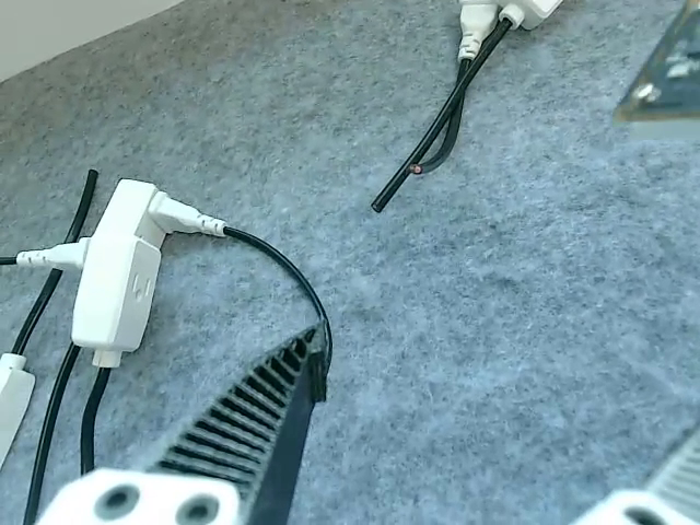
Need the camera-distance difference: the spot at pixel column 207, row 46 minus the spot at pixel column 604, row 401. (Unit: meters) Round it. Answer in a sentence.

From the camera, the spot at pixel column 207, row 46 is more distant than the spot at pixel column 604, row 401 by 0.17 m.

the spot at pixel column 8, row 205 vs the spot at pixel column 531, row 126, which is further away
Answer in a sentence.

Of the two, the spot at pixel column 8, row 205 and the spot at pixel column 531, row 126, the farther is the spot at pixel column 8, row 205.

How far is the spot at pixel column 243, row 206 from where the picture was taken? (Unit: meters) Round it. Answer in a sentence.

The spot at pixel column 243, row 206 has a depth from the camera of 0.26 m.

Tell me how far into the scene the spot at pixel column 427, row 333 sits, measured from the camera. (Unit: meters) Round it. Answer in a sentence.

The photo places the spot at pixel column 427, row 333 at a depth of 0.20 m.

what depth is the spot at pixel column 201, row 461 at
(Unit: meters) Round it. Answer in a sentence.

From the viewpoint of this photo, the spot at pixel column 201, row 461 is 0.08 m away.

